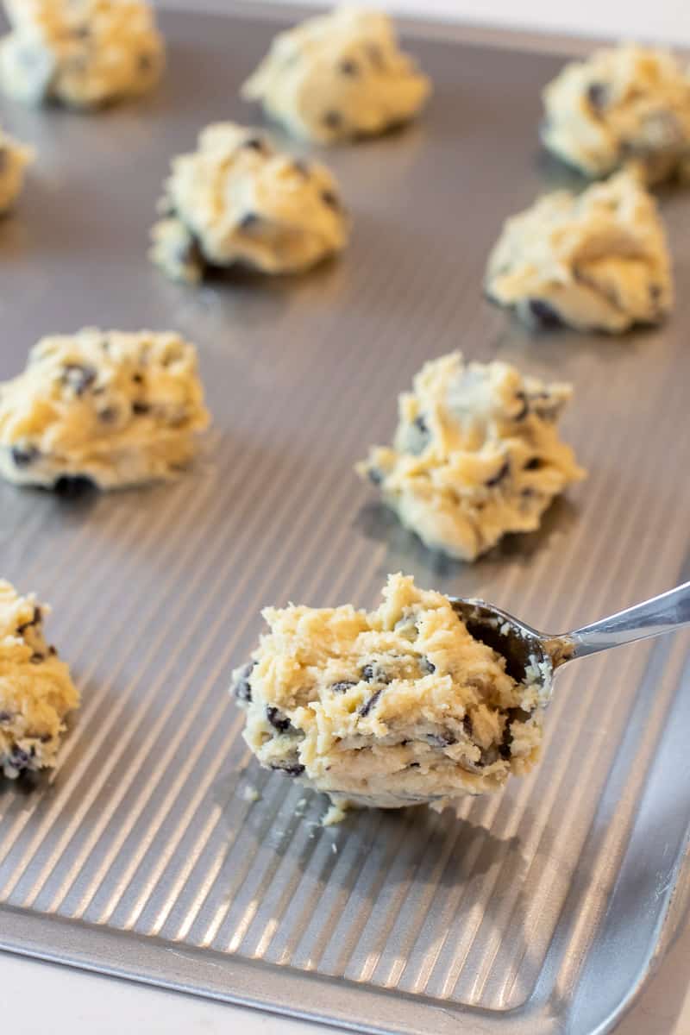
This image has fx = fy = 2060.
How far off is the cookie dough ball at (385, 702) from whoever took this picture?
roughly 33.9 cm

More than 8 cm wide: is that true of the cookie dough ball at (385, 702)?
nope

